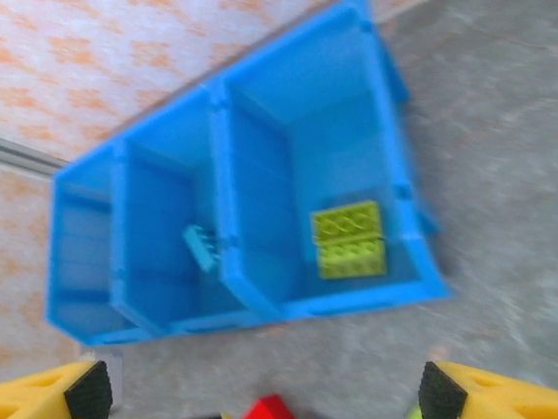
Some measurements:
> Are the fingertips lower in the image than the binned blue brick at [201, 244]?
Yes.
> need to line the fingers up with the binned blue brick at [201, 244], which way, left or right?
Left.
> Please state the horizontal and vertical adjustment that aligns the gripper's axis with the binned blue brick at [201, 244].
Left: 0.071 m and down: 0.135 m.
